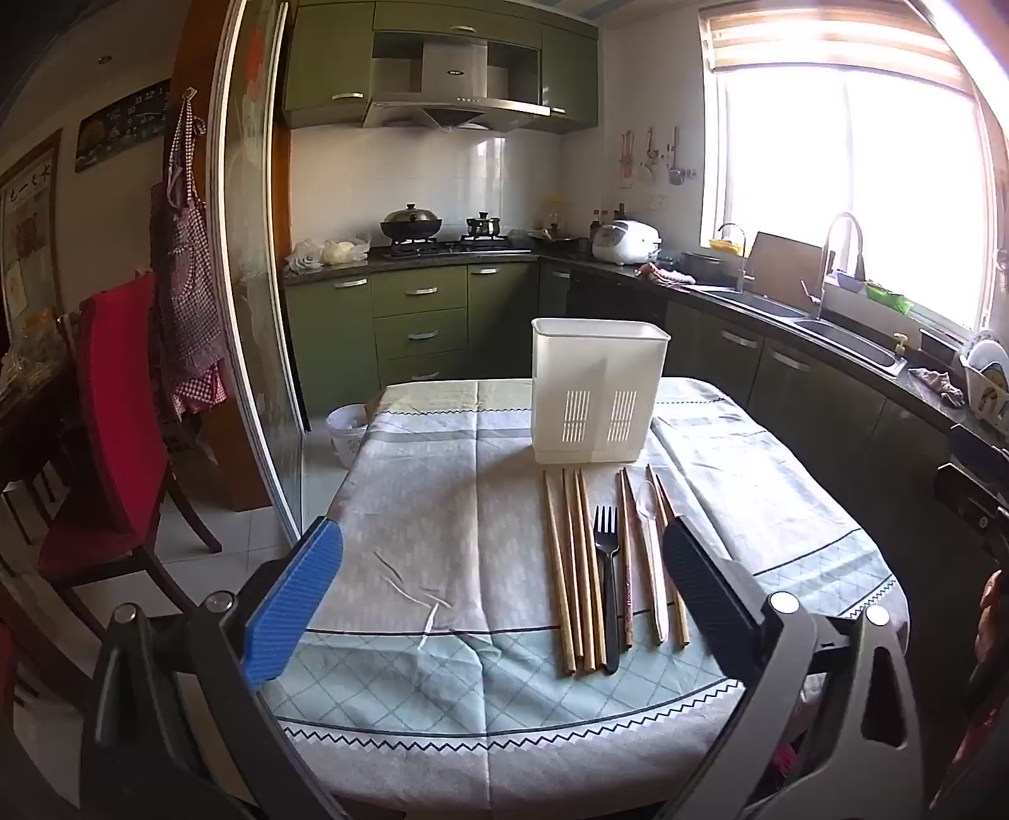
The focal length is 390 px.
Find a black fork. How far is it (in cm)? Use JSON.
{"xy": [607, 545], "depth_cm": 32.8}
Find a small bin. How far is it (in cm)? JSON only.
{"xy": [597, 371], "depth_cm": 38.6}
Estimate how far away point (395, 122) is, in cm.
165.4
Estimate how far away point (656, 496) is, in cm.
38.8
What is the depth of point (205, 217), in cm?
76.6
